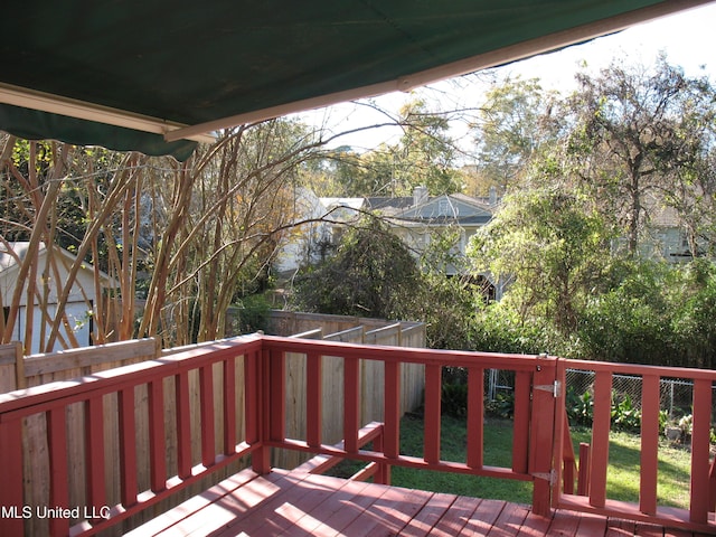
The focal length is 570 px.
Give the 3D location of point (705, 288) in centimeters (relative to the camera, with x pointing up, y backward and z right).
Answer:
(-27, -787, 481)

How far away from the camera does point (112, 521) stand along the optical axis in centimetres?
221

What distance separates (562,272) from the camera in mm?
8180

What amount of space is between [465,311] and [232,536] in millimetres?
6352

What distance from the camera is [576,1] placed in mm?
1330

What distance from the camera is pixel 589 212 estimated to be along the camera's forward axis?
8695 millimetres

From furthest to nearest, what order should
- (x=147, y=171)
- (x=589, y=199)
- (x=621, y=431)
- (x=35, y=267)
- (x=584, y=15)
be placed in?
(x=589, y=199), (x=621, y=431), (x=147, y=171), (x=35, y=267), (x=584, y=15)

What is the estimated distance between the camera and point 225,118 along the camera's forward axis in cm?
248

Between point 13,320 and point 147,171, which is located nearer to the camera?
point 13,320

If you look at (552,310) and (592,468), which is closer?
(592,468)

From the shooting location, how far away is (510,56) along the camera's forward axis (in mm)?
1619

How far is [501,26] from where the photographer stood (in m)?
1.48

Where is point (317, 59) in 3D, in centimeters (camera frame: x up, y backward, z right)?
(65, -178, -13)

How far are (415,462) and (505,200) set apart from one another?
672 centimetres

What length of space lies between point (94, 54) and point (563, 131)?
994 centimetres

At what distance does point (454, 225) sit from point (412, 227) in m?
0.62

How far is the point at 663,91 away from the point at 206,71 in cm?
979

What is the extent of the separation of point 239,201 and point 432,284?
2961 mm

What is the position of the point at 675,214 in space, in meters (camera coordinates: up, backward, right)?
(0.95, -9.92, 5.54)

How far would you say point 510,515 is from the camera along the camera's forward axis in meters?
2.60

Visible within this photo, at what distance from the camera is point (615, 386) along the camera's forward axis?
24.9 ft

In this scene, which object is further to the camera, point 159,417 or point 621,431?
point 621,431

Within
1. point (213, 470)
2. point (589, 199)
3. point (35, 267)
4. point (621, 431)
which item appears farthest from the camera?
point (589, 199)
